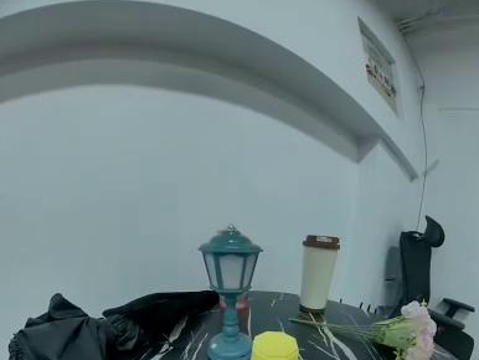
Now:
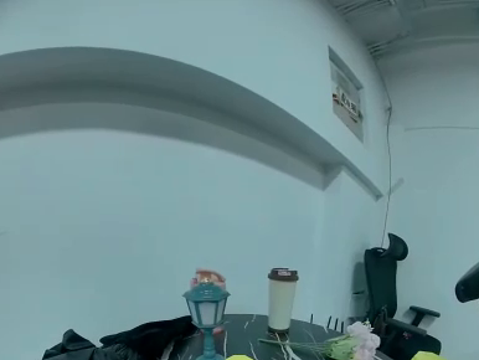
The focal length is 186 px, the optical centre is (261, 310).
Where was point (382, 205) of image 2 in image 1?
[418, 186]
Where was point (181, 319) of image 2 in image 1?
[198, 293]
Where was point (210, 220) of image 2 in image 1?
[234, 183]
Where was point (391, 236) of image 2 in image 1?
[428, 219]
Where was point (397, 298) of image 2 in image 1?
[431, 288]
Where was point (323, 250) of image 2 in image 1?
[356, 229]
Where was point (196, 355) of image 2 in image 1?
[214, 333]
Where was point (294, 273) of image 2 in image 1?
[336, 241]
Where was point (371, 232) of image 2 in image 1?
[407, 214]
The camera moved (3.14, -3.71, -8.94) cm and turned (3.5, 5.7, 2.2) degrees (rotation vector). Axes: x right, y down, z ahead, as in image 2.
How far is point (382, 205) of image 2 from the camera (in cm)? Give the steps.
In image 1: (418, 186)
Lens distortion: too large to triangulate
Depth: about 124.1 cm
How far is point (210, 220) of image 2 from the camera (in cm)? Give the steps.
In image 1: (234, 183)
Lens distortion: too large to triangulate
Depth: about 60.4 cm
